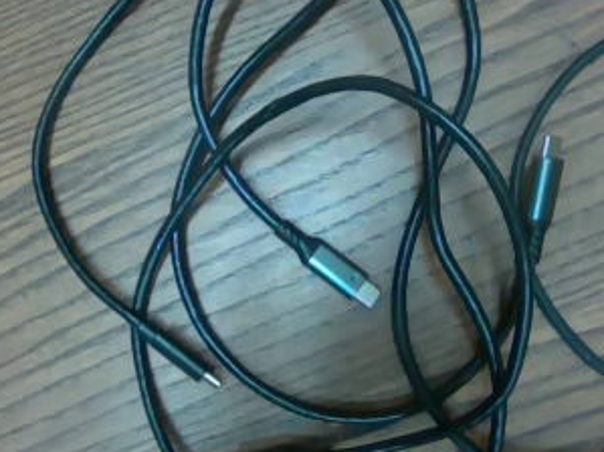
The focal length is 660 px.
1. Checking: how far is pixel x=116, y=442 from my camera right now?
Looks like 24.0 cm.
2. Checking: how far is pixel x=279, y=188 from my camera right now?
Looks like 24.2 cm.
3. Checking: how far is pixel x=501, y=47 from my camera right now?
Looks like 23.9 cm.
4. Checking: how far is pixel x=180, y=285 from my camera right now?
Looks like 23.8 cm.
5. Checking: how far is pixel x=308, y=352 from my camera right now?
Looks like 23.7 cm.
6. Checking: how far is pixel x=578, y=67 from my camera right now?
Looks like 23.4 cm.
